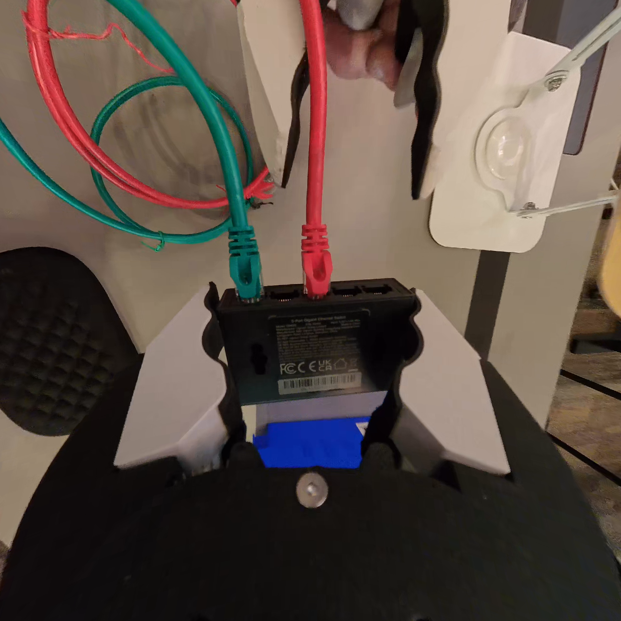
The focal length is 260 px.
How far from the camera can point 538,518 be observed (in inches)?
1.95

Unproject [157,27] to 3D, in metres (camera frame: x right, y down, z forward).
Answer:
(-0.046, -0.086, 0.079)

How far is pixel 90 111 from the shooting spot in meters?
0.229

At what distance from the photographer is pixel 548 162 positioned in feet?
1.059

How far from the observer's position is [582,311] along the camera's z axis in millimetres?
1370

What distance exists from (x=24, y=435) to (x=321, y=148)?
405 millimetres

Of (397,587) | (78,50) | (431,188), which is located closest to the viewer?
(397,587)

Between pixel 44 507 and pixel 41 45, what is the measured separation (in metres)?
0.190

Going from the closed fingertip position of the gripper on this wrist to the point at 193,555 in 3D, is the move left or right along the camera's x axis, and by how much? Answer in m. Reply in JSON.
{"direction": "left", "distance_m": 0.019}

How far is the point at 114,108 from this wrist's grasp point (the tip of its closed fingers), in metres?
0.241

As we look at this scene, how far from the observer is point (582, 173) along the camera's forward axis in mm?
341

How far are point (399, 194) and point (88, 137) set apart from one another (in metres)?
0.277

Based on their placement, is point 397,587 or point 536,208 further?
point 536,208

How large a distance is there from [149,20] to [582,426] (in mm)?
2394

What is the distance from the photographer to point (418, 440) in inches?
2.58

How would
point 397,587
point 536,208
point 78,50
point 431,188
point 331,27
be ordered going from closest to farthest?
point 397,587, point 431,188, point 331,27, point 78,50, point 536,208

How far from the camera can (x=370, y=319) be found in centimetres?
11.3

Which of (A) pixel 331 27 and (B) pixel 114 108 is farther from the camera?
(B) pixel 114 108

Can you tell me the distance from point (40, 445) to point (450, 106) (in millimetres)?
448

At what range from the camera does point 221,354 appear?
11.21 inches

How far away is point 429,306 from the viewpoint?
0.366 ft

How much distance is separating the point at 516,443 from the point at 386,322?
0.199 feet

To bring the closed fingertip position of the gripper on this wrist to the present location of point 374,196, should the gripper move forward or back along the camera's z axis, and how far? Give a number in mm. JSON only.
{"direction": "forward", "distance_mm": 143}

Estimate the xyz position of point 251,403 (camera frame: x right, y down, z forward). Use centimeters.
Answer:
(-2.8, 4.4, 12.5)

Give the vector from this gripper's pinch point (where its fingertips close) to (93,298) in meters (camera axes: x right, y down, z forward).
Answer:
(-0.208, 0.003, 0.096)

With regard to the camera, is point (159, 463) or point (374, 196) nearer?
point (159, 463)

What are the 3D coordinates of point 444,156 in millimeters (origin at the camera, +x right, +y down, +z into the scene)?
(52, -60, 101)
